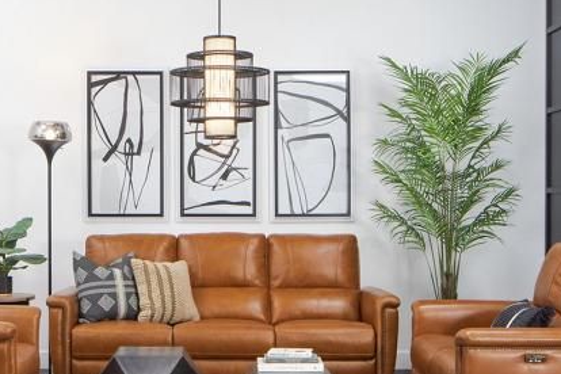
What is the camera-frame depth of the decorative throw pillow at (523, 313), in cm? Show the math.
Opposite edges: (494, 318), (554, 316)
True size parallel to the image plane ≈ 28.3 cm
Size in pixels = √((554 - 494)² + (318 - 316)²) = 60 px
Focal length ≈ 1010 px
Depth = focal length × true size / size in pixels = 1010 × 28.3 / 60 = 476.4 cm
